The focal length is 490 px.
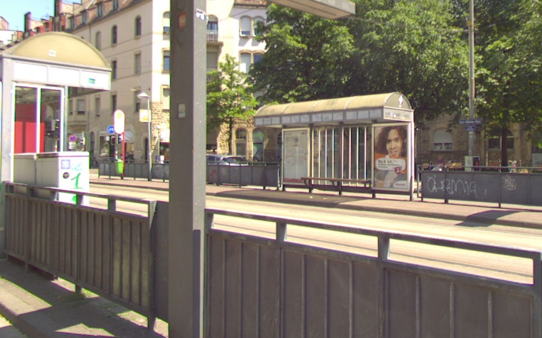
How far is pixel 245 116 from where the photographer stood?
46062 millimetres

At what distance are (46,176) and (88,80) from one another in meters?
2.13

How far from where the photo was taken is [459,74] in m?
22.4

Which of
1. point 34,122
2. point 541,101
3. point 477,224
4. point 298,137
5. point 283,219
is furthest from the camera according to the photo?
point 541,101

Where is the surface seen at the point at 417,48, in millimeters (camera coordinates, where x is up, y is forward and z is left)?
(5647, 22678, -7092)

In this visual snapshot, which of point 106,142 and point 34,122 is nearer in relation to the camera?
point 34,122

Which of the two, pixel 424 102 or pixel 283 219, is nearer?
pixel 283 219

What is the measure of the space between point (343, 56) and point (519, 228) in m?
17.1

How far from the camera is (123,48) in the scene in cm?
4929

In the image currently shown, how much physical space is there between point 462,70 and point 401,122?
36.9 feet

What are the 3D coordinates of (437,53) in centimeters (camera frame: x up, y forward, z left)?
(553, 2317, -822)

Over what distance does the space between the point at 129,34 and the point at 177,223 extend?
4173 cm

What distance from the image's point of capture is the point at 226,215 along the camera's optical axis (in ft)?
39.7

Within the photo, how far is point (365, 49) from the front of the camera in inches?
1006

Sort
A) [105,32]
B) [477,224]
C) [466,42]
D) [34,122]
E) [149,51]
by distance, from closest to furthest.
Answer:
1. [34,122]
2. [477,224]
3. [466,42]
4. [149,51]
5. [105,32]

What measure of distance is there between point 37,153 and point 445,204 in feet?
31.8

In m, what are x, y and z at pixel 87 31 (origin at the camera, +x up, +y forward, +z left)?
(14.71, 55.38, 19.93)

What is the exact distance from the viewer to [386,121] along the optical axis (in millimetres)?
13667

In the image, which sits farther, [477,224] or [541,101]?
[541,101]

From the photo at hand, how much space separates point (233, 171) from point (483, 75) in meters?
13.2

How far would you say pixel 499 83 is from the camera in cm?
2370

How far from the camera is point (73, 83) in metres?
7.23

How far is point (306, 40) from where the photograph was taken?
30.6 metres
